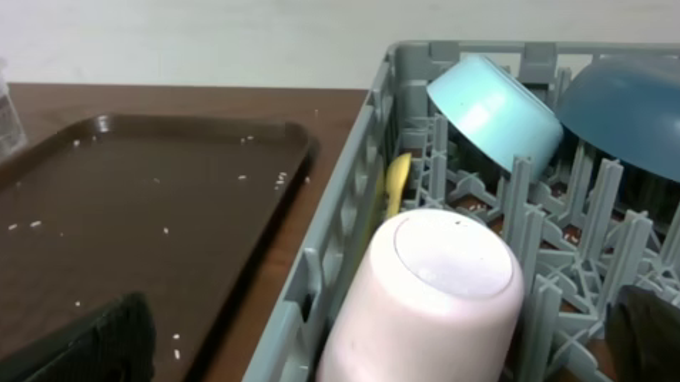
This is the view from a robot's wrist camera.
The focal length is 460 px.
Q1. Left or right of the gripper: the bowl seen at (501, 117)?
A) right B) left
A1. A

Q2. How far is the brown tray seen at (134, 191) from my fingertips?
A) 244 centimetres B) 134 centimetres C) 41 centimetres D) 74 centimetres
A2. C

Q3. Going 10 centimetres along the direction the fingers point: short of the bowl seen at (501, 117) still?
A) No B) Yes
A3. B

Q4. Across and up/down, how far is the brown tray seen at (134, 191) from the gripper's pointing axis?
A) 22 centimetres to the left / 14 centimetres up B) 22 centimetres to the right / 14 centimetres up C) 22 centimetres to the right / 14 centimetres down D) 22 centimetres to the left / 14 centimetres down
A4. D

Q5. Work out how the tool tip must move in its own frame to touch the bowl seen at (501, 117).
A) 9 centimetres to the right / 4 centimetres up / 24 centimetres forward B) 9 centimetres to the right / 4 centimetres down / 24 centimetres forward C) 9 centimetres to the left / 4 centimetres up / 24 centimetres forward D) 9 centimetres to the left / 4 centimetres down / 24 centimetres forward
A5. B

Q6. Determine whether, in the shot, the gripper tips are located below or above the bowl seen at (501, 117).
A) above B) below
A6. B

